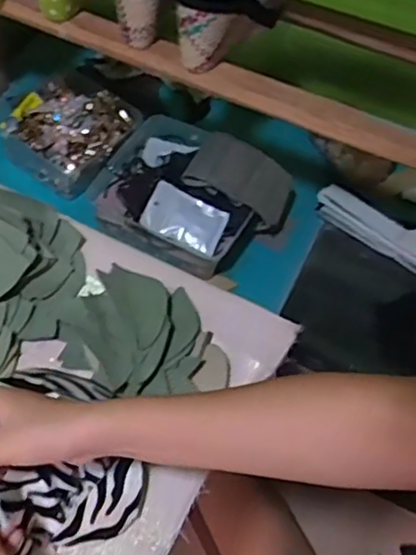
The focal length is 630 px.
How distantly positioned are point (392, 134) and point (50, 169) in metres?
0.428

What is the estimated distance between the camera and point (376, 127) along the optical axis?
2.155 ft

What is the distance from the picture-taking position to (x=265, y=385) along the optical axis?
0.421 metres

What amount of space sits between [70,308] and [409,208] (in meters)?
0.573

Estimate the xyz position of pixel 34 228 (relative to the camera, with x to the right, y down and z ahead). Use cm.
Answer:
(-17.7, -5.0, 62.1)

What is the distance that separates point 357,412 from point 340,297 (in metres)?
0.464

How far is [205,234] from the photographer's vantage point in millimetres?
790

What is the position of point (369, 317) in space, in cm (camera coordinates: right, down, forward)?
(19.5, 5.1, 83.6)

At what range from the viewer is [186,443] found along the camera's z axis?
418 mm

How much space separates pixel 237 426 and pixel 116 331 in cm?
21.7

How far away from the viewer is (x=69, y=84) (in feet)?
3.043

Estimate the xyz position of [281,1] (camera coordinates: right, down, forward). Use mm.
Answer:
(75, -304, 727)

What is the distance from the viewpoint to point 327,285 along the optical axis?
0.872m

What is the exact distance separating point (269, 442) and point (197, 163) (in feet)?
1.715

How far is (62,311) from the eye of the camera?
606 millimetres

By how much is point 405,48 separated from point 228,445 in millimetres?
544

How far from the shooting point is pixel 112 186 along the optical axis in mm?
823

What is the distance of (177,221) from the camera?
0.783 metres
